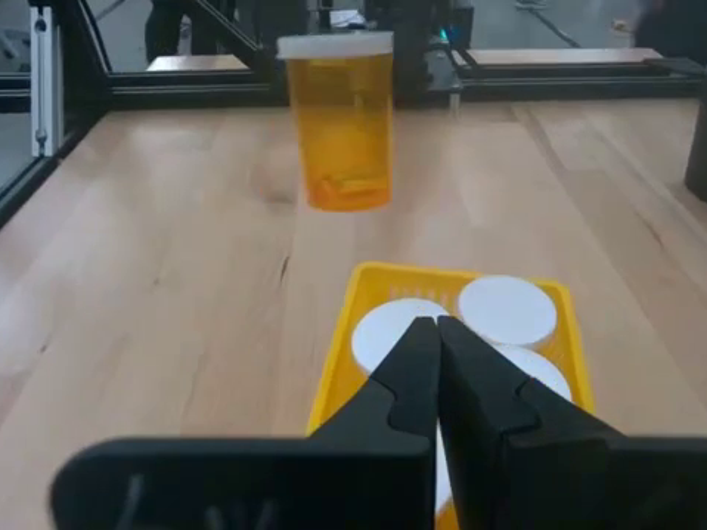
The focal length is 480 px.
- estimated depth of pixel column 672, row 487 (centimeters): 3.2
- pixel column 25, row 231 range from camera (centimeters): 39.4
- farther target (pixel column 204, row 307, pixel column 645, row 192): pixel column 645, row 192
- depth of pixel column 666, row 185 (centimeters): 41.3
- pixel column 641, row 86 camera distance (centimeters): 55.7
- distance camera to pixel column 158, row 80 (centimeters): 57.8
